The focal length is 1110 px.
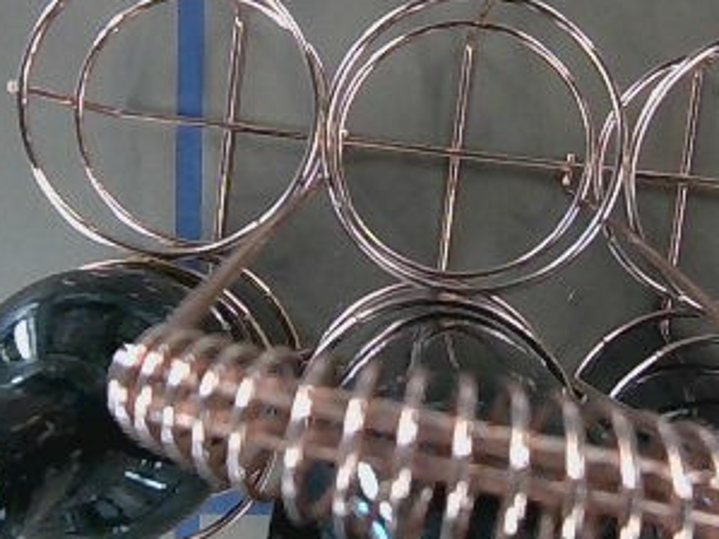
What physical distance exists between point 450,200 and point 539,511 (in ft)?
1.044

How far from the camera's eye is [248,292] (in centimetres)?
38.8

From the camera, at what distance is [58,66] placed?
1.420 ft

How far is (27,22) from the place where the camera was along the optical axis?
1.416 feet

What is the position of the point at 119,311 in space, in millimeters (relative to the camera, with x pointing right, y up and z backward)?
(-57, -10, -269)

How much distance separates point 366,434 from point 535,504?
0.059ft

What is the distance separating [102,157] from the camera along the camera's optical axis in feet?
1.425

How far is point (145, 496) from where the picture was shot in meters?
0.266

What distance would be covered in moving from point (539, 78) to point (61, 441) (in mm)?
264

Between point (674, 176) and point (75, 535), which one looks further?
point (674, 176)

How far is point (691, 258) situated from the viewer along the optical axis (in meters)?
0.422

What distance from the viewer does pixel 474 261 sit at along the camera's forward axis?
0.426 meters

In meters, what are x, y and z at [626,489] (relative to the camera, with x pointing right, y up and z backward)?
(0.026, -0.021, -0.107)

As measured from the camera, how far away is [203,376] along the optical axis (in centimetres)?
11.5

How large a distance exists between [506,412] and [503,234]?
0.315m

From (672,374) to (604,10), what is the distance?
154 millimetres

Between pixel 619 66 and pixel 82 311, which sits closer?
pixel 82 311

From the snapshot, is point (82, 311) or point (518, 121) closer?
point (82, 311)

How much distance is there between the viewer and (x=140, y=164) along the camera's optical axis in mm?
433

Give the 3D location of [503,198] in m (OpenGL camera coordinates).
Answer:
(0.055, 0.027, -0.424)
